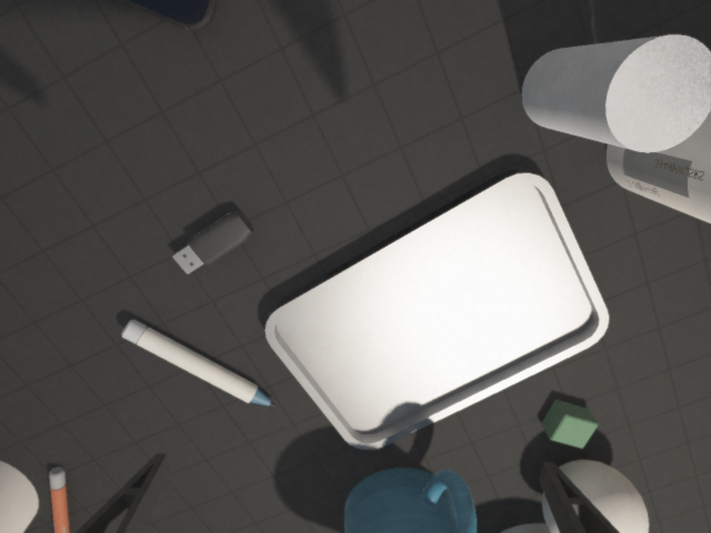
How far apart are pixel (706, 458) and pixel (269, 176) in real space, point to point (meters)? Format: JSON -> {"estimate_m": 0.329}
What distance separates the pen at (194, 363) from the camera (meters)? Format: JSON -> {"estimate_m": 0.258}
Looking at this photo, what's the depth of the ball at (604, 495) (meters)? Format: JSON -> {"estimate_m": 0.261}
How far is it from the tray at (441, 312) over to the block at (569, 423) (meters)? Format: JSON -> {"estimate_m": 0.103}
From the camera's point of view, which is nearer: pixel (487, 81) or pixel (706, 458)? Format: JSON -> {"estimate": "pixel (487, 81)"}
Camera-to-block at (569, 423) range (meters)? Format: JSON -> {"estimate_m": 0.273}
